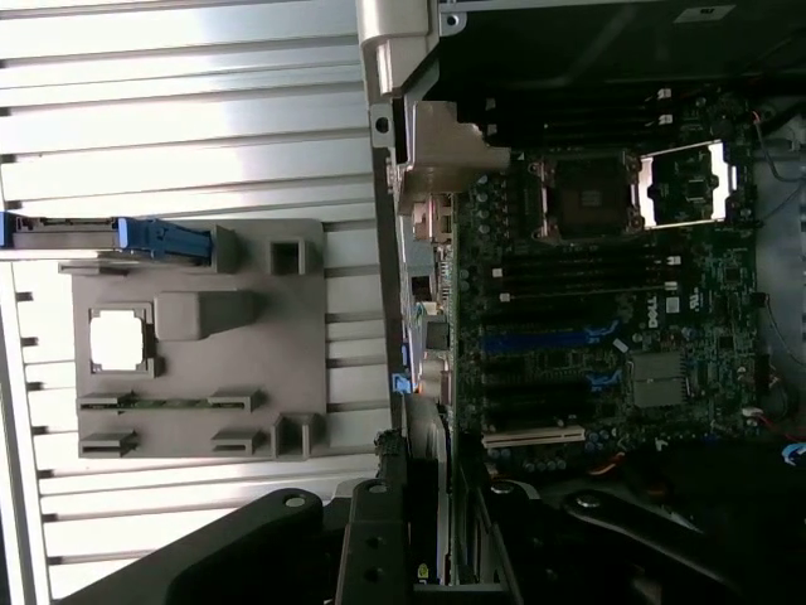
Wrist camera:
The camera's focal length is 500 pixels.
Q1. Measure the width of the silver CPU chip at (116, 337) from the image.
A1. 1.8 inches.

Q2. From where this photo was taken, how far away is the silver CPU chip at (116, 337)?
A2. 16.2 inches.

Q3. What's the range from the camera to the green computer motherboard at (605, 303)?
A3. 16.6 inches.

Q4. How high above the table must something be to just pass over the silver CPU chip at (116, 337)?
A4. 0.9 inches.

